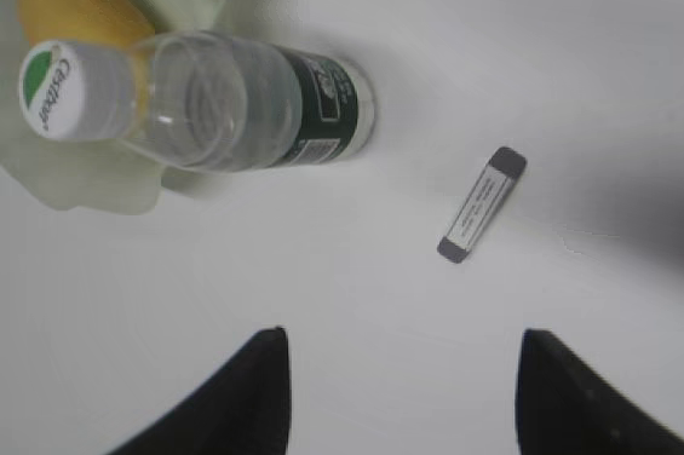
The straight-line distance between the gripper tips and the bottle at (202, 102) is 144mm.
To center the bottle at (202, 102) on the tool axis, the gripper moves 71mm left and 35mm up.
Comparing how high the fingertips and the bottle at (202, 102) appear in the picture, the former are lower.
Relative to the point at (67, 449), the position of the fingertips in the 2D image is higher.
